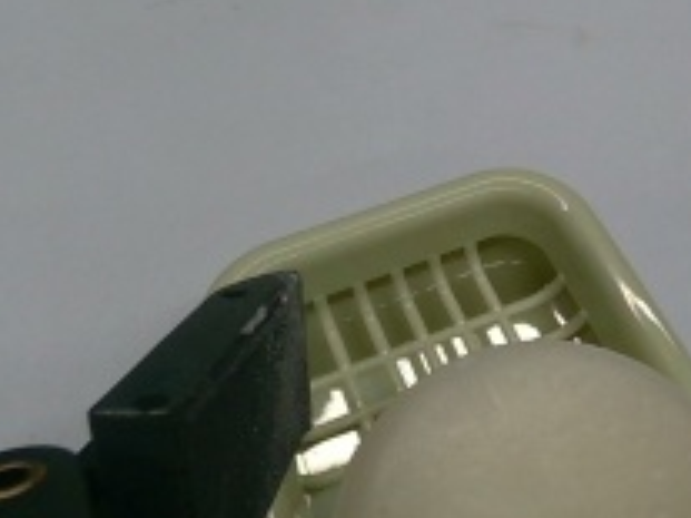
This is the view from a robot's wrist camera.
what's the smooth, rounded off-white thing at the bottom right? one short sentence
It's a pale, rounded object that could be a bar of soap, but only part of it is in view.
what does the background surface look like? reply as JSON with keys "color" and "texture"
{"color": "light gray", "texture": "smooth and plain"}
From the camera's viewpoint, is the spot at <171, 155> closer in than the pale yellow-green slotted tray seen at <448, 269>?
No.
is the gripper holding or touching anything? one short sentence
The dark gripper finger is over the edge of the pale green slotted dish, but I can't tell from this view if it's touching or gripping anything.
